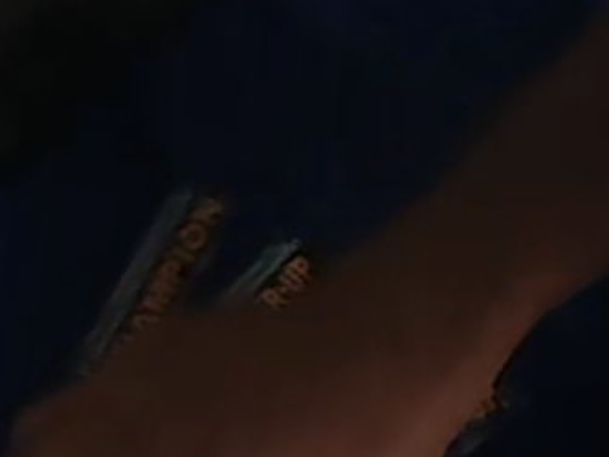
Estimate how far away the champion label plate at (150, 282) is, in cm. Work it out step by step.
Edge pixels: (195, 191), (89, 369)
True span: about 7.4 cm
Span in pixels = sqrt((195 - 89)^2 + (369 - 191)^2) = 207 px
Focal length: about 1060 px
Distance from the camera = focal length * true span / span in pixels = 1060 * 7.4 / 207 = 37.9 cm
